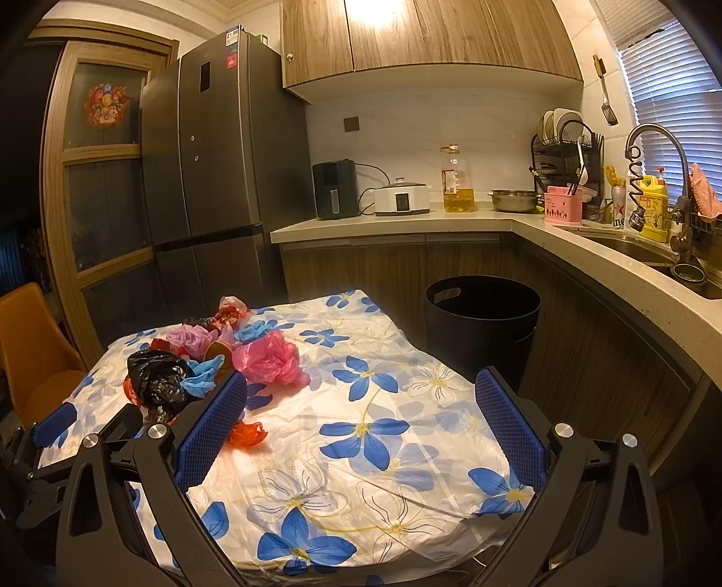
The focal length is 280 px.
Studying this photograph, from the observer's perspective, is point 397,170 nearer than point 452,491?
No

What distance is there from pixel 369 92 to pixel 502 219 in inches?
41.87

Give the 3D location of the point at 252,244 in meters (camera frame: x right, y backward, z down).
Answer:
(-0.421, -1.036, -0.200)

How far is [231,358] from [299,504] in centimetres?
22.9

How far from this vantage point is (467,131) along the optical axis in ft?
4.194

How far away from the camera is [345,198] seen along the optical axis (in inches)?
52.47

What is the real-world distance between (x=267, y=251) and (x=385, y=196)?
0.582 metres

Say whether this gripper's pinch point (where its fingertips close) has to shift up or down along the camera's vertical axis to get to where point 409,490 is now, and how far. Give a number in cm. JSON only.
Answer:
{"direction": "down", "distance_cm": 16.9}

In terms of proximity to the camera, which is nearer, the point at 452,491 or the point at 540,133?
the point at 452,491

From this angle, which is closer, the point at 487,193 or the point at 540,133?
the point at 540,133

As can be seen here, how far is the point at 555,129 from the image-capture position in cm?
87.8

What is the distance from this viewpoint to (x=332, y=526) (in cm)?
20.9

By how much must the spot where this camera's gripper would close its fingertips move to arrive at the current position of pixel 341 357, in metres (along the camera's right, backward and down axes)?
(-0.031, -0.330, 0.068)

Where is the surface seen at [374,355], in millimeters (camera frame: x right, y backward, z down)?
(25, -455, 100)

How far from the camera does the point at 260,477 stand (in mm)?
253

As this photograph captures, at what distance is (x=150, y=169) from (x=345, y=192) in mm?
1058

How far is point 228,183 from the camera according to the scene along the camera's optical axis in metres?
0.959

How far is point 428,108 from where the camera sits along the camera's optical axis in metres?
1.276

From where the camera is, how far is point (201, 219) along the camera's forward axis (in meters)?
1.041

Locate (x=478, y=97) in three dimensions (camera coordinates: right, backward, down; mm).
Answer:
(670, -1180, -1115)

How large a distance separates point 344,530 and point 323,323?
17.91 inches

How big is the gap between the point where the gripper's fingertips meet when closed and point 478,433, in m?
0.246

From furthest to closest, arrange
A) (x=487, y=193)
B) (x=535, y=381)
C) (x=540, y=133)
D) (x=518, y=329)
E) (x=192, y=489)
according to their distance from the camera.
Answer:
(x=487, y=193), (x=540, y=133), (x=535, y=381), (x=518, y=329), (x=192, y=489)

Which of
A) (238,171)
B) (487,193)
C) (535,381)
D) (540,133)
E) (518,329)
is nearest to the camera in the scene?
(518,329)

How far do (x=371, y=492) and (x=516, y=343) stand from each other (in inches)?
12.41

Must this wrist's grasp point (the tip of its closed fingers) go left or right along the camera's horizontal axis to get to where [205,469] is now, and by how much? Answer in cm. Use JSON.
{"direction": "left", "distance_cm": 5.2}

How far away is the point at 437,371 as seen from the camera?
41.7 centimetres
